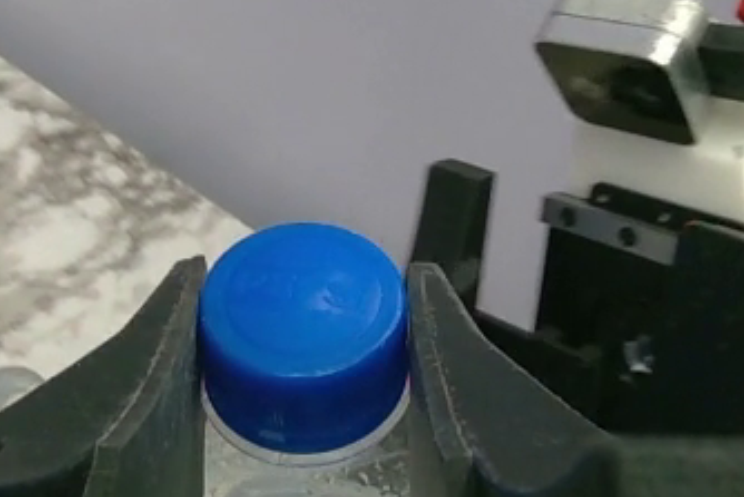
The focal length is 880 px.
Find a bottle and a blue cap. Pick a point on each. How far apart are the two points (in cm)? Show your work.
Bottle: pixel (335, 364), depth ≈ 11.7 cm
Blue cap: pixel (306, 297), depth ≈ 12.5 cm
Difference across the image ≈ 0.9 cm
Depth difference = 12.5 - 11.7 = 0.8 cm
Total distance = sqrt(difference across the image^2 + depth difference^2) = sqrt(0.9^2 + 0.8^2) = 1.2 cm
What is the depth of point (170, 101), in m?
0.799
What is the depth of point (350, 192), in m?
0.788
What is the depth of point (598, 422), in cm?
26.2
